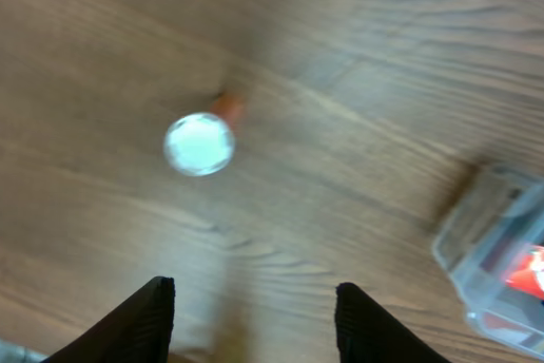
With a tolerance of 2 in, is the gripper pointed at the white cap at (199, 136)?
Yes.
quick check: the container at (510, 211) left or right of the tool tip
Looks like right.
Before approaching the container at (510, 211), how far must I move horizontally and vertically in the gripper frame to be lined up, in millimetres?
Move 198 mm right and 68 mm down.
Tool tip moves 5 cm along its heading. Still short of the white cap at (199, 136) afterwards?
Yes.
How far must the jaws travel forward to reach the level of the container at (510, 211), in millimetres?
150 mm forward.
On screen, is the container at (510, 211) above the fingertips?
Yes.
